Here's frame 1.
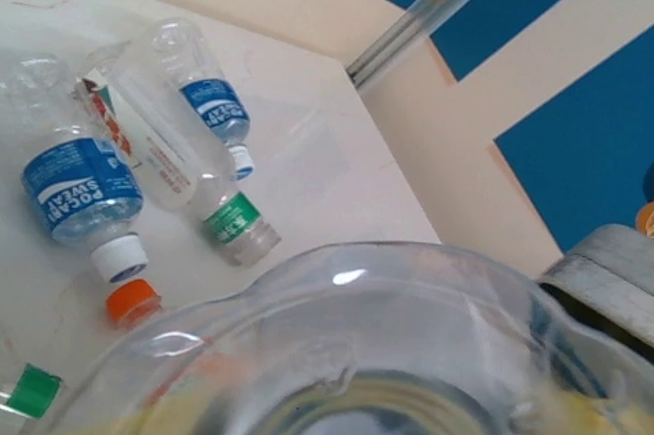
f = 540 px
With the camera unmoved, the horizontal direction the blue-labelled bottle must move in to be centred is right.
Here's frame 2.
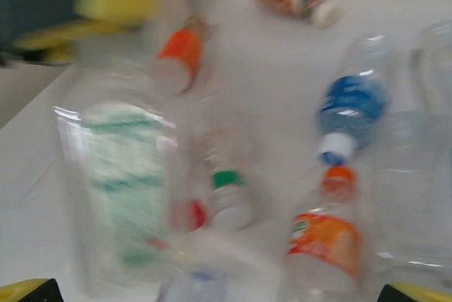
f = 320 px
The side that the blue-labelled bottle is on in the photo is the right.
